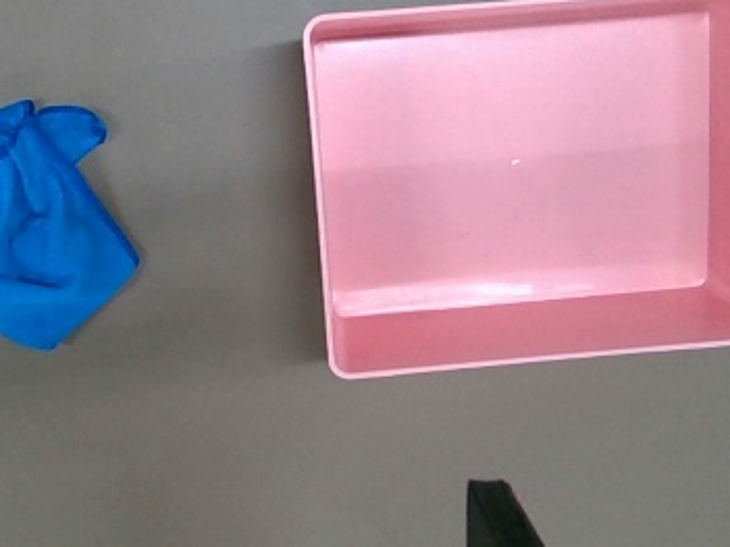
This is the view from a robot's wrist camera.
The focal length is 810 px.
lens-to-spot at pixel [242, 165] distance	60.7 centimetres.
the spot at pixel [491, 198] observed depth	63.1 centimetres.
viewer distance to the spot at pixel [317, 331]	64.7 centimetres.
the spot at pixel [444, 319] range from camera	63.5 centimetres.
